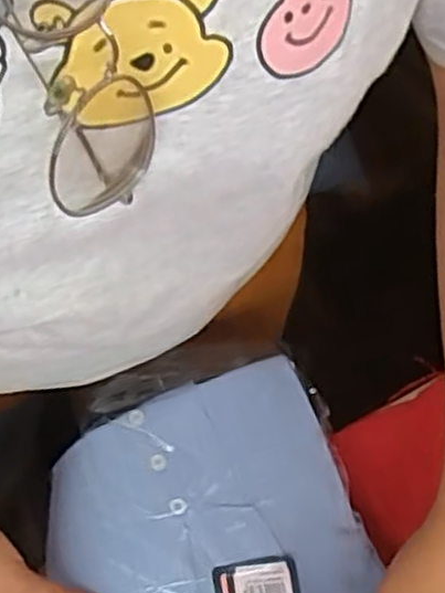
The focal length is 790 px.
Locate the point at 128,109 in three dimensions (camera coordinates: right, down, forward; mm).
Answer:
(-31, -60, 265)

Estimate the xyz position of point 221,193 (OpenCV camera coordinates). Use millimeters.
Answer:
(0, -40, 317)

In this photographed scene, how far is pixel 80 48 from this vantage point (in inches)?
10.05

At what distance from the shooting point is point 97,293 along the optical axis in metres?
0.356

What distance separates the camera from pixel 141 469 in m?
0.495

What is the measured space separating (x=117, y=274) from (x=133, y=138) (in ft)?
0.304

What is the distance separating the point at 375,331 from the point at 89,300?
636 mm

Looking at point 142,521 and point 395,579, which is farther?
point 142,521

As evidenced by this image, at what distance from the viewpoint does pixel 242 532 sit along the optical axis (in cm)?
48.5

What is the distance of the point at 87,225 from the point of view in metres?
0.304

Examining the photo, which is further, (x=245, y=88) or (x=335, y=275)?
(x=335, y=275)

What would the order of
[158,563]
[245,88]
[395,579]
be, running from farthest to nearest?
[158,563], [395,579], [245,88]

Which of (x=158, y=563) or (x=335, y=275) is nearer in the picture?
(x=158, y=563)

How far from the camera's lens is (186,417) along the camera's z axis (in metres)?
0.505

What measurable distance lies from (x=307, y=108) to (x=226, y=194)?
0.048 m

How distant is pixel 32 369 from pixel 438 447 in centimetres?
30.1

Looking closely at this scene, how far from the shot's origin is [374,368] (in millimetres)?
935

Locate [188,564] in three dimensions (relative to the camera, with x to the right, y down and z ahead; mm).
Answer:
(-21, 168, 477)

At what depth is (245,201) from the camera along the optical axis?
333mm

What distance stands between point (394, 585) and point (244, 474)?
0.122m

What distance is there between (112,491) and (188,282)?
0.565 ft

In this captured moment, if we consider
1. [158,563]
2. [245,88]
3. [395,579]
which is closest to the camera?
[245,88]

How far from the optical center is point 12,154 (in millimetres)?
272
